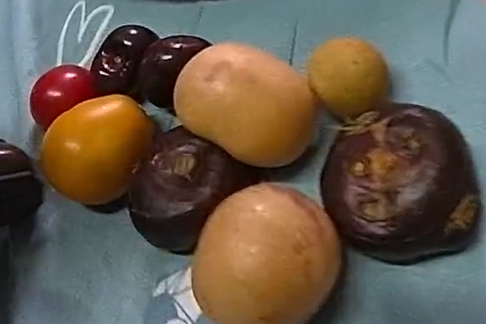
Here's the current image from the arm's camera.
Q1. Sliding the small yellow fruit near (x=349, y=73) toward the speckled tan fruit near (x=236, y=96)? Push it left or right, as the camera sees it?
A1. left

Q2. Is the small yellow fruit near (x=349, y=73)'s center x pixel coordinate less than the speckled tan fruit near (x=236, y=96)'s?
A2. no

